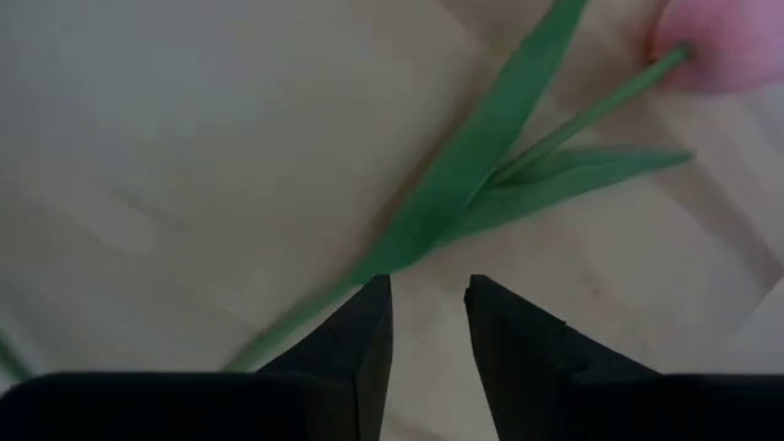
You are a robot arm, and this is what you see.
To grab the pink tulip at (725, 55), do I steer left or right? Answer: right
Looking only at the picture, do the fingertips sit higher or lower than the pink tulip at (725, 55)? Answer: lower
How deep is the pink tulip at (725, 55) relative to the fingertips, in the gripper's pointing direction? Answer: 1.0 inches
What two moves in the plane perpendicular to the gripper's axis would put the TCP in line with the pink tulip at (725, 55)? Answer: right: 3.2 inches / up: 2.4 inches
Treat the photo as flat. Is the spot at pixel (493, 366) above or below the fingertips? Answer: below
